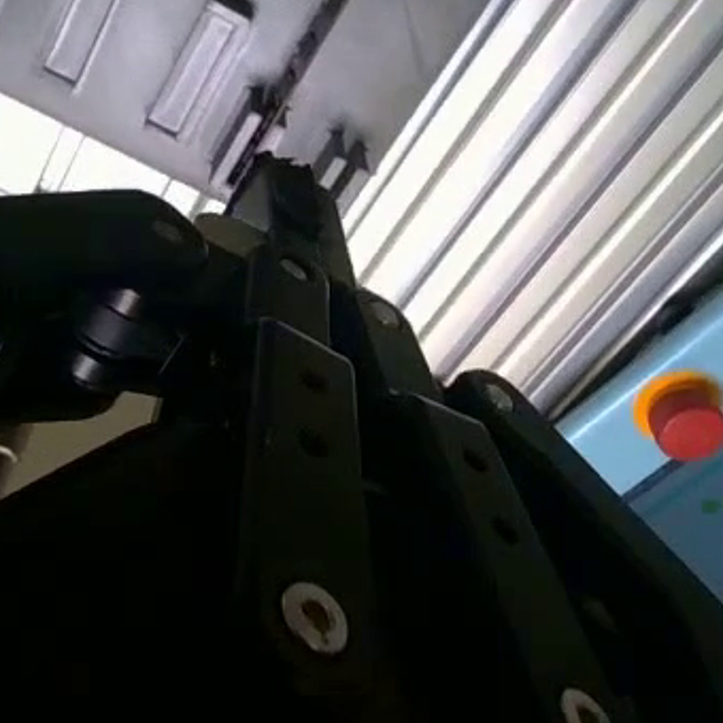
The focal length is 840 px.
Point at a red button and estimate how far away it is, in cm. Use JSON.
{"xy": [687, 422], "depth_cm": 33.9}
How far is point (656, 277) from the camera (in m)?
0.365
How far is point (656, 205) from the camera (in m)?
0.348
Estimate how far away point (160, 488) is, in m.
0.080
